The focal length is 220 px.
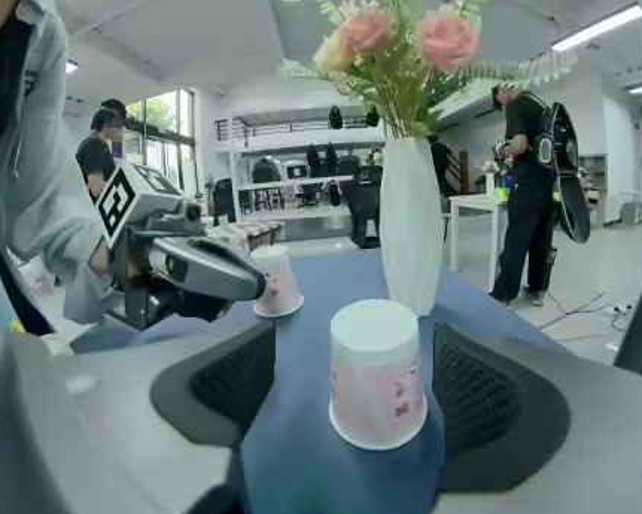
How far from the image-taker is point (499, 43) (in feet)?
5.434

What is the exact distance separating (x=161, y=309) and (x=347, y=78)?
0.884ft

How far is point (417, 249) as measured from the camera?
8.67 inches

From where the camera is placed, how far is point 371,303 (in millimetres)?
160

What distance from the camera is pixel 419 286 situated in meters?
0.236

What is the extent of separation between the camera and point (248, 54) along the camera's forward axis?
230.5cm

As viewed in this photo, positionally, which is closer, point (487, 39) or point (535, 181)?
point (535, 181)

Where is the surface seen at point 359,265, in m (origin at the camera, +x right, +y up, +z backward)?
(0.078, -0.019, -0.456)

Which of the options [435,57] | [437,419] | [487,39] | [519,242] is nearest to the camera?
[435,57]

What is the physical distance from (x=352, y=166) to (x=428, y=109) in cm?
247.5

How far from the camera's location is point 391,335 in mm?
124

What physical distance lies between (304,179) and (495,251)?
2033mm

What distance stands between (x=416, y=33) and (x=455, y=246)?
2.157m

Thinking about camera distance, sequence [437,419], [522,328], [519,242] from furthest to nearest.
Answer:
[519,242]
[522,328]
[437,419]

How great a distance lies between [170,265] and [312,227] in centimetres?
314.7

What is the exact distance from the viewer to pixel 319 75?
0.154m

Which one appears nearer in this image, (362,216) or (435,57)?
(435,57)

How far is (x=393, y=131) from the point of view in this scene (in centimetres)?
20.5

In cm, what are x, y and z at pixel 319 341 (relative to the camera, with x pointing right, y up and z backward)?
(-0.3, -9.6, -25.4)

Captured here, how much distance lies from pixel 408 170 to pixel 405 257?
0.091 m

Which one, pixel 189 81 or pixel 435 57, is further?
pixel 189 81

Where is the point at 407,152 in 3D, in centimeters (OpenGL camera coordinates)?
(8.7, 10.5, -20.2)

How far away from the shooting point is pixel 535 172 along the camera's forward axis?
0.931 metres
